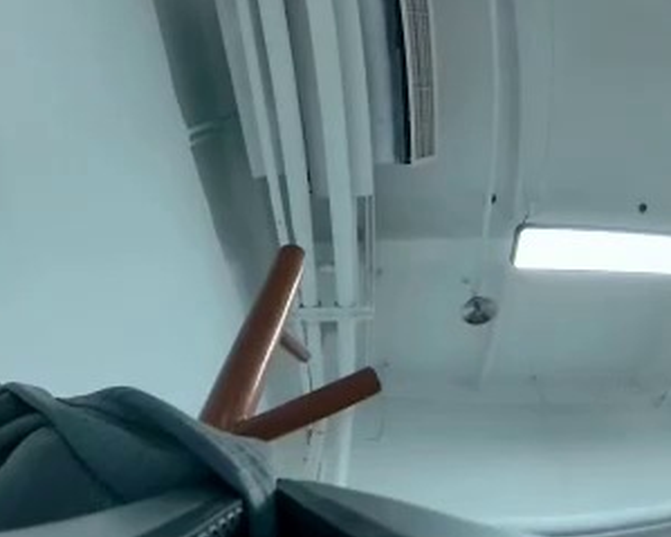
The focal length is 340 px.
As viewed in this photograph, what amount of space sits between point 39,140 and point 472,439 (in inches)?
93.55

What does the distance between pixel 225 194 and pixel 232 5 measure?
732 mm

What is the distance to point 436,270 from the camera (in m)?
1.952

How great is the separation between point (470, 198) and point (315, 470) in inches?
65.96

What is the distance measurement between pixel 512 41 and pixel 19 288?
6.623 feet

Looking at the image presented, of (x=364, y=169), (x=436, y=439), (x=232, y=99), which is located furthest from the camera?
(x=436, y=439)

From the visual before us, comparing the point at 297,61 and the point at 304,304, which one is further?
the point at 304,304

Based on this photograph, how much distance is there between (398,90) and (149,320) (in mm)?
1148

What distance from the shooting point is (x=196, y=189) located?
1.176m

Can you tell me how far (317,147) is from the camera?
4.048 ft

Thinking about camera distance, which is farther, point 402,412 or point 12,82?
point 402,412

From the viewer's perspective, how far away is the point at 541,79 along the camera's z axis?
1468mm

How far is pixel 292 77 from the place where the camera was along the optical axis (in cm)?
109.0

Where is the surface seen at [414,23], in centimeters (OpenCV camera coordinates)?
(29.3, -83.9, 107.4)

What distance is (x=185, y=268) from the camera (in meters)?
1.081

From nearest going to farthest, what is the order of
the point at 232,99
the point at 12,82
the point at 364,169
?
the point at 12,82 < the point at 364,169 < the point at 232,99

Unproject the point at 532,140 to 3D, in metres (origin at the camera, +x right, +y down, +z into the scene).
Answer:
(0.982, -0.641, 1.596)

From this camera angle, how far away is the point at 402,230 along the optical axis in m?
1.866

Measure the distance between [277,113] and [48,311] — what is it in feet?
3.119

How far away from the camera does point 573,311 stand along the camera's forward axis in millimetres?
1950

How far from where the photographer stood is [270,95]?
1124mm

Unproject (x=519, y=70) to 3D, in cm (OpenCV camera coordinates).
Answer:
(87.8, -92.9, 146.1)

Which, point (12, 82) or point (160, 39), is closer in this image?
point (12, 82)
